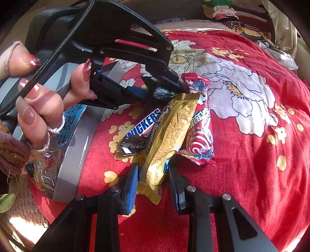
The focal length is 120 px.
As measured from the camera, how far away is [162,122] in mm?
109

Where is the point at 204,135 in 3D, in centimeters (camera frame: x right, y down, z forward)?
(4.3, 0.0, 9.6)

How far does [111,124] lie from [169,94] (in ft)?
0.313

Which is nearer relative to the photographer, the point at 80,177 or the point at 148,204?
the point at 148,204

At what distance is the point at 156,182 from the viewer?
98mm

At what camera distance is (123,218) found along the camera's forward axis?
3.83 inches

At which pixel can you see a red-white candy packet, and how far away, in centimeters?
[199, 131], 9.8 centimeters

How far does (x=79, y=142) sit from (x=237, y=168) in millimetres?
195

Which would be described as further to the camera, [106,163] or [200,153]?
[106,163]

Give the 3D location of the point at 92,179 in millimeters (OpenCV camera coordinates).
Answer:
(-79, 56, 130)

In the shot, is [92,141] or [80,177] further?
[92,141]

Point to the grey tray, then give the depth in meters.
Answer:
(77, 155), 0.142 meters

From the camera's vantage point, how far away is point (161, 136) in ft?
0.332

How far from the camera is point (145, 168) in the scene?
0.332ft

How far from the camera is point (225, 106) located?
0.393 ft

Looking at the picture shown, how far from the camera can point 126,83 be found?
21.7 cm

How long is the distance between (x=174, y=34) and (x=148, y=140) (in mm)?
502

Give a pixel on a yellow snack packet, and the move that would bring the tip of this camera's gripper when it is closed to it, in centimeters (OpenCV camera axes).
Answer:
(170, 131), offset (1.3, -4.0, -3.0)

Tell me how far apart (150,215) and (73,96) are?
0.125 metres

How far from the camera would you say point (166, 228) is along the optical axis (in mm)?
82
